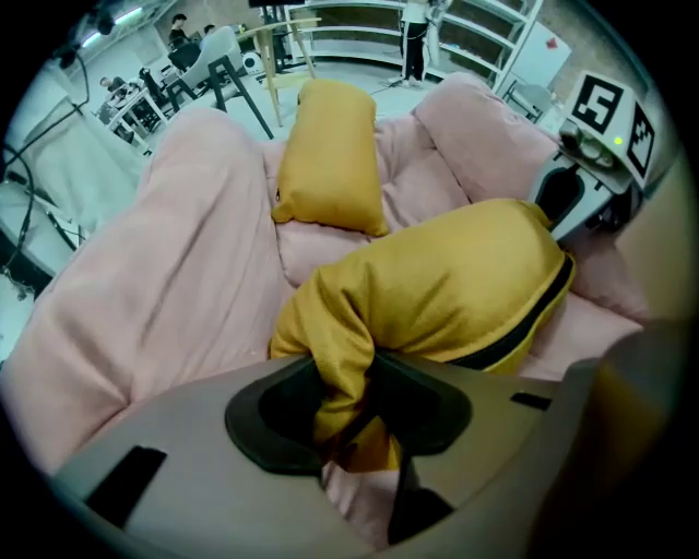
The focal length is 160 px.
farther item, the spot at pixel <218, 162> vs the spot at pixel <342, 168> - The spot at pixel <342, 168>
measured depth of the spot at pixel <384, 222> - 28.4 cm
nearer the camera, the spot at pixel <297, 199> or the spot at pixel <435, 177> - The spot at pixel <297, 199>
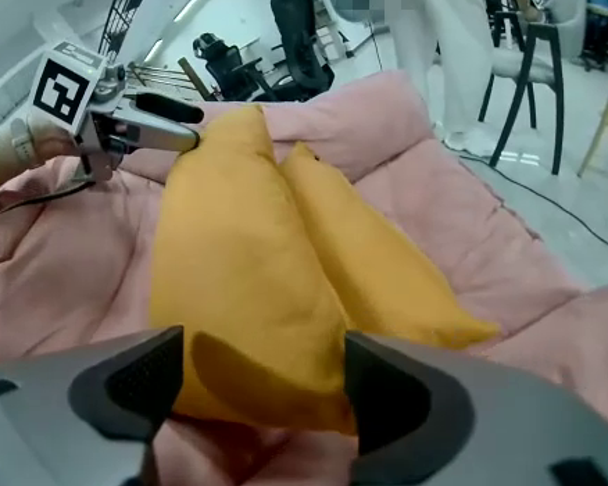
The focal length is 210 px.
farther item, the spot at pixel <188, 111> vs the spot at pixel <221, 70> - The spot at pixel <221, 70>
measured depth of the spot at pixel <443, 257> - 31.6 cm
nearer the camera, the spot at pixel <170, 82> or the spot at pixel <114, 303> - The spot at pixel <114, 303>
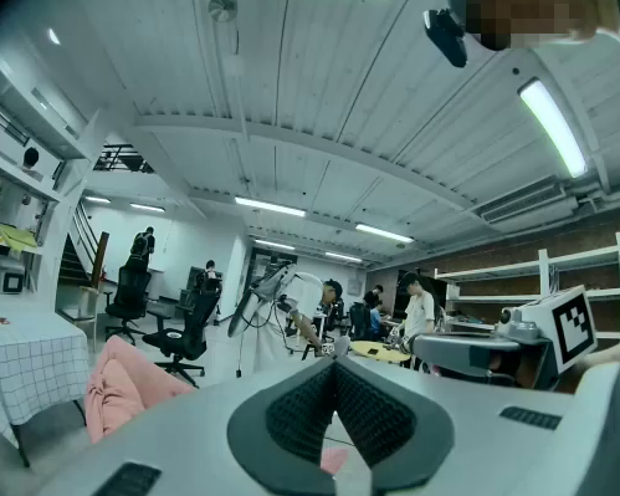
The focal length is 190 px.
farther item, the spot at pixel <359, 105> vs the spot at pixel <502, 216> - The spot at pixel <502, 216>
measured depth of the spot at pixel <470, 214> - 230.1 cm
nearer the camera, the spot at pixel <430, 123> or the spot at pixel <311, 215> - The spot at pixel <430, 123>
